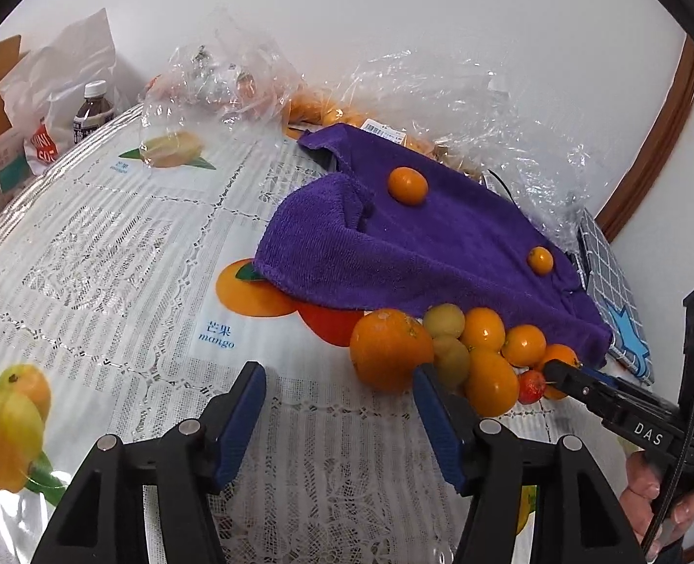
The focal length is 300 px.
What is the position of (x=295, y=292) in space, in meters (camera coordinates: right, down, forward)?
(-0.026, 0.005, 0.150)

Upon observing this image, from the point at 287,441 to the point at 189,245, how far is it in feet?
0.385

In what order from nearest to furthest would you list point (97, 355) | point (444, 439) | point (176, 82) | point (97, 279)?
point (444, 439)
point (97, 355)
point (97, 279)
point (176, 82)

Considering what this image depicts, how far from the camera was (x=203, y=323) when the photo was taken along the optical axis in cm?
12.7

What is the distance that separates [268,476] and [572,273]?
0.398 m

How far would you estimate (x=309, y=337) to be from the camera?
145 millimetres

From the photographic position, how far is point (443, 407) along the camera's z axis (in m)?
0.080

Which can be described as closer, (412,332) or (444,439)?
(444,439)

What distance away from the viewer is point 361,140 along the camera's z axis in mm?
296

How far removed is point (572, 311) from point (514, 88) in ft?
1.304

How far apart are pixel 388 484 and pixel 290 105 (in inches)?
14.91

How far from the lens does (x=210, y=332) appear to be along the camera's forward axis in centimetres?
12.5

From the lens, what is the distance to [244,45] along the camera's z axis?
0.251 metres

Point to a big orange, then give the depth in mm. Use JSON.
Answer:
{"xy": [389, 348], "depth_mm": 126}

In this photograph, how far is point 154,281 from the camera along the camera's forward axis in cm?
12.9

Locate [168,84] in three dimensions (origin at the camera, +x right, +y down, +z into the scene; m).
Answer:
(-0.161, -0.182, 0.192)

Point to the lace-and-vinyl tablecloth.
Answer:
[115,246]

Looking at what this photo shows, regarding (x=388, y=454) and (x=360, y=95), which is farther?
(x=360, y=95)

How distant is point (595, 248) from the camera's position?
0.407 m
